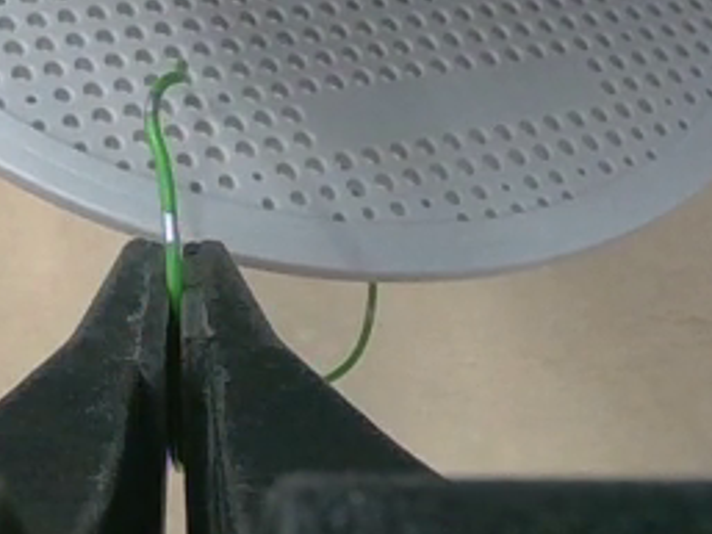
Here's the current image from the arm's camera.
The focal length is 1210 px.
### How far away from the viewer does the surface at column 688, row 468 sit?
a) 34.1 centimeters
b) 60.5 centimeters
a

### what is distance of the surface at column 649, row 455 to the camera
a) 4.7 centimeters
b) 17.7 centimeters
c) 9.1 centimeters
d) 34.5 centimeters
d

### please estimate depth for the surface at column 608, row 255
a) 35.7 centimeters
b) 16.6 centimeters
a

